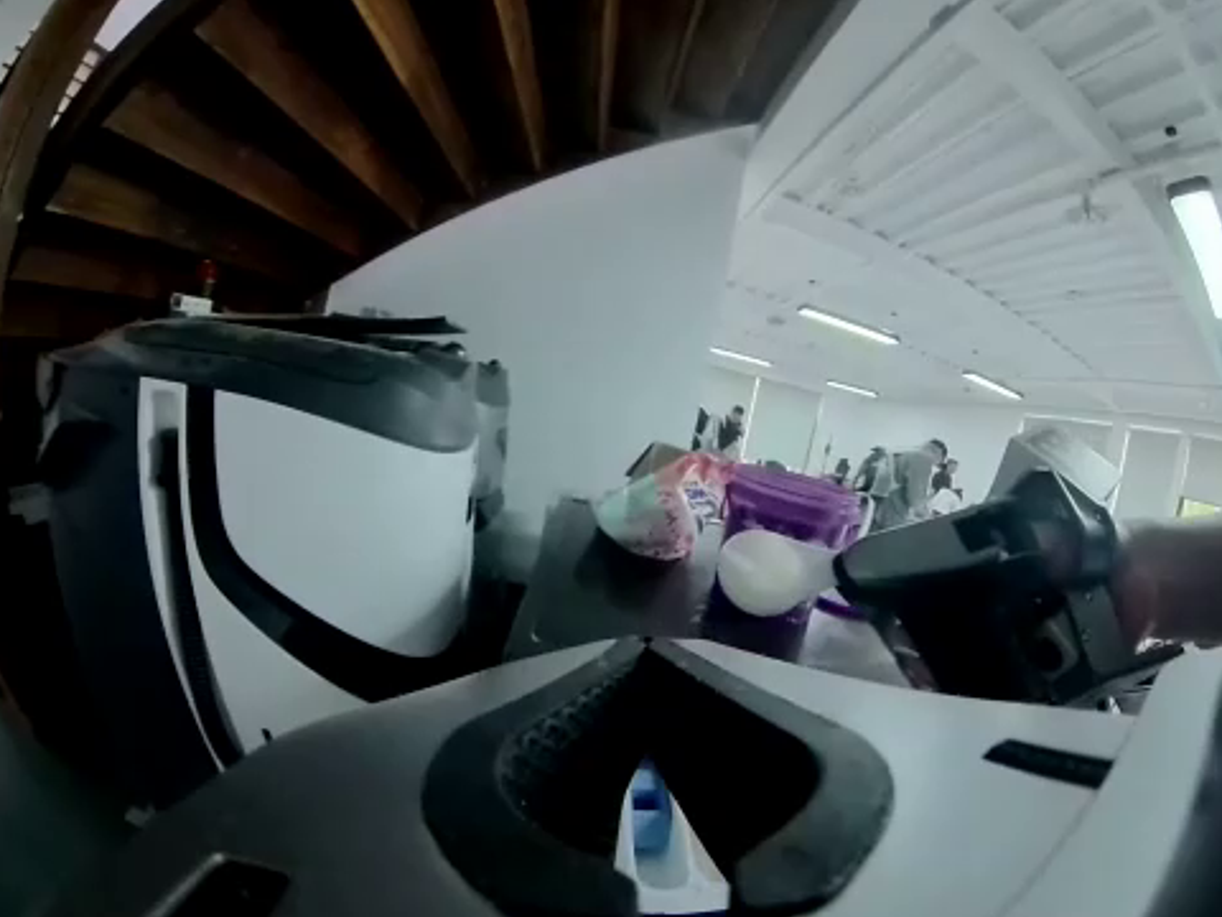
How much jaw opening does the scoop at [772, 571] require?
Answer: Best guess: 0.041 m.
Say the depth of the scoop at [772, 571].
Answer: Looks like 0.177 m.
